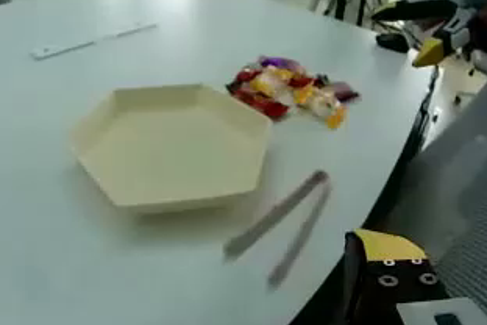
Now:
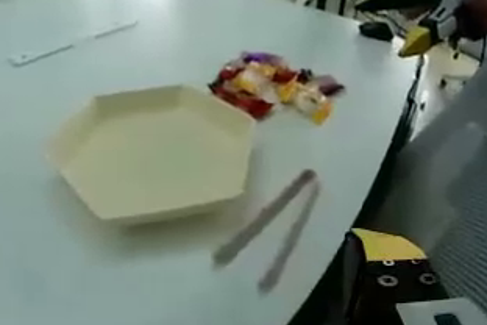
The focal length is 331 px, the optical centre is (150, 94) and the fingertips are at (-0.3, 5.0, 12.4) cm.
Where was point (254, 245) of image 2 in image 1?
[265, 240]
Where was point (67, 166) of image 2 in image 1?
[85, 154]
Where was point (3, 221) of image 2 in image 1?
[19, 209]
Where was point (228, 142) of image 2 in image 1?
[244, 142]
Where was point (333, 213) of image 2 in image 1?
[342, 214]
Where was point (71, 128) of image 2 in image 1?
[90, 121]
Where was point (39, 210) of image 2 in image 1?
[56, 198]
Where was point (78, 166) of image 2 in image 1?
[95, 155]
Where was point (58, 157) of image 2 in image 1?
[78, 146]
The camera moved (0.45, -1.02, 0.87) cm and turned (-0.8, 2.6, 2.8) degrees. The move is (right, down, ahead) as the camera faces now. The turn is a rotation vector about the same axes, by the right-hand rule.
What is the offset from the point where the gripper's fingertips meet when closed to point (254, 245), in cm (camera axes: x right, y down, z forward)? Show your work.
In image 1: (265, 240)
Lens distortion: significant, but it mostly cancels in the depth
Corrected for the turn = (265, 240) rotated by (0.8, -2.6, -2.8) degrees = (254, 227)
Parallax in y = 227 - 245 = -18 px
Pixels from centre = 227 - 94 = 133 px
Depth = (focal length * move down - pixels from centre * move ahead) / parallax = (331 * (-1.02) - 133 * 0.87) / (-18) = (-337.62 - 115.71) / (-18) = -453.33 / (-18) = 25.2 cm
Right of the camera: about 9.0 cm
Down from the camera: about 12.9 cm
From the fingertips = (right, down, depth) - fingertips = (9.0, 12.9, 25.2) - (-0.3, 5.0, 12.4) = (9.3, 7.9, 12.8) cm
Between the fingers? no
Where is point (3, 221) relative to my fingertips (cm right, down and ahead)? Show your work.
In image 1: (19, 209)
Lens distortion: too large to triangulate
Depth by eye: about 27.9 cm
Right of the camera: about -14.1 cm
Down from the camera: about 12.1 cm
From the fingertips = (right, down, depth) - fingertips = (-14.1, 12.1, 27.9) - (-0.3, 5.0, 12.4) = (-13.8, 7.1, 15.5) cm
Between the fingers? no
